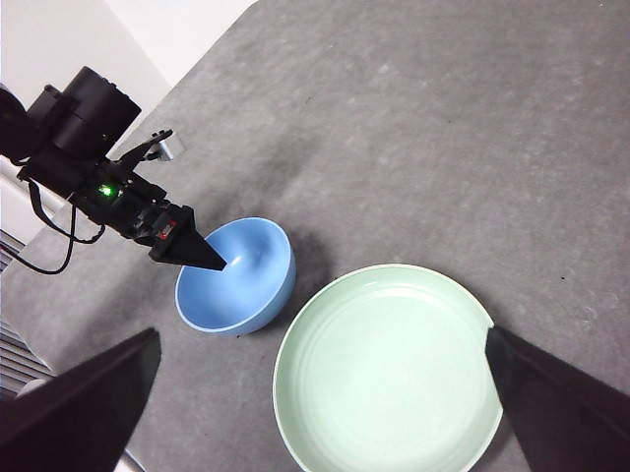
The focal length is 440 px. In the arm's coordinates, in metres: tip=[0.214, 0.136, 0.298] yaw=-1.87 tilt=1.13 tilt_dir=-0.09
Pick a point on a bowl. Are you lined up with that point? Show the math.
Bowl: at (241, 280)
Going straight down, the gripper lands: below the image
Error right in the image ~ -0.205 m
Error up in the image ~ 0.231 m
Image right, in the arm's axes = (cos(yaw), sin(yaw)) = (cos(-1.87), sin(-1.87)) = (-0.295, -0.956)
Image up, in the arm's axes = (-sin(yaw), cos(yaw)) = (0.956, -0.295)
Move = error right * image right + error up * image up = -0.205 * (-0.295, -0.956) + 0.231 * (0.956, -0.295) = (0.281, 0.128) m
New position = tip + move = (0.214, 0.136) + (0.281, 0.128) = (0.495, 0.264) m
Length of the move = sqrt(0.281**2 + 0.128**2) = 0.309 m
Lined up (within 0.02 m)? 0.309 >= 0.02, so no
